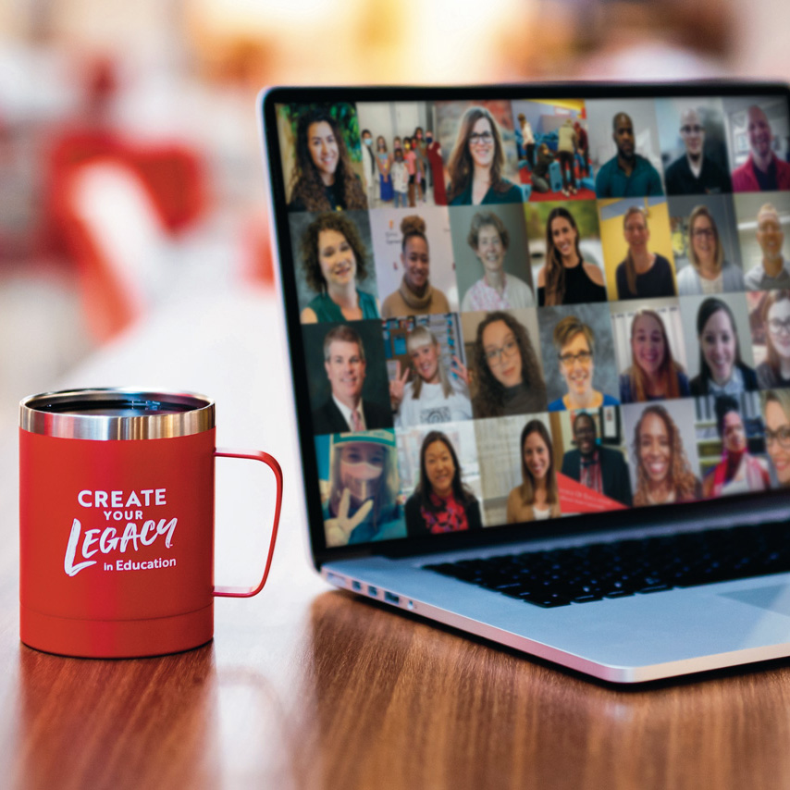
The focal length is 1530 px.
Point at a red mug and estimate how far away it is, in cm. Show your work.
Location: (119, 523)
Opposite edges: (117, 656), (123, 389)
Apparent size = √((123 − 117)² + (656 − 389)²) = 267 px
True size ≈ 10.8 cm
Distance = focal length × true size ÷ apparent size = 1530 × 10.8 ÷ 267 = 61.9 cm
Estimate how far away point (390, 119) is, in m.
0.81
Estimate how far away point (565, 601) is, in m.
0.66
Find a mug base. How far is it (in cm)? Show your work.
Location: (116, 635)
Opposite edges: (19, 635), (212, 633)
Apparent size = √((212 − 19)² + (635 − 633)²) = 193 px
True size ≈ 7.8 cm
Distance = focal length × true size ÷ apparent size = 1530 × 7.8 ÷ 193 = 61.8 cm
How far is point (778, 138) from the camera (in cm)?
91.2
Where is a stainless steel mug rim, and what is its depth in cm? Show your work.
Location: (116, 413)
Opposite edges: (19, 413), (214, 413)
Apparent size = 214 − 19 = 195 px
True size ≈ 8.0 cm
Distance = focal length × true size ÷ apparent size = 1530 × 8.0 ÷ 195 = 62.8 cm
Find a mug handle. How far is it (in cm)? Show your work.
Location: (277, 514)
Opposite edges: (251, 596), (256, 450)
Apparent size = √((256 − 251)² + (596 − 450)²) = 146 px
True size ≈ 6.2 cm
Distance = focal length × true size ÷ apparent size = 1530 × 6.2 ÷ 146 = 65.0 cm
